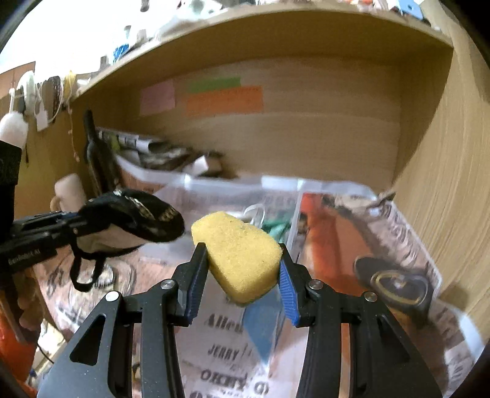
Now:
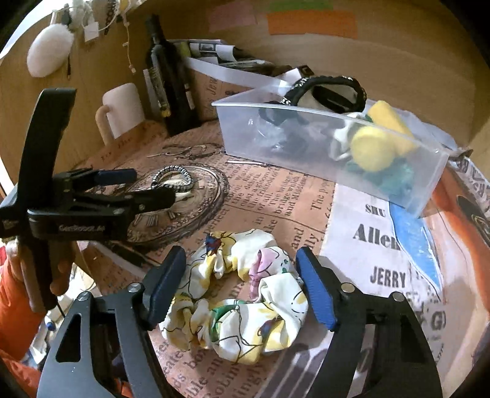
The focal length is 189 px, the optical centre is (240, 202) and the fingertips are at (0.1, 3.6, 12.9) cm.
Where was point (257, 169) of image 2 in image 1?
[156, 266]
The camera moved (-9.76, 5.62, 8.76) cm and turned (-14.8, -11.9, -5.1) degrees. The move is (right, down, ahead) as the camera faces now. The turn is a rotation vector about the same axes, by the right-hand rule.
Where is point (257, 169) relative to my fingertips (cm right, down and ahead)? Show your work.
Same point in image 1: (156, 266)
Lens distortion: too large to triangulate
Depth: about 21.6 cm
Right of the camera = (x - centre x) * depth / focal length = (257 - 240) * 21.6 / 189 = 1.9 cm
Down from the camera = (y - centre y) * depth / focal length = (169 - 202) * 21.6 / 189 = -3.8 cm
Offset = (right, down, depth) - fingertips = (1.9, -3.8, 21.6) - (0.1, 3.6, 12.9) = (1.8, -7.4, 8.7) cm
Between the fingers? no
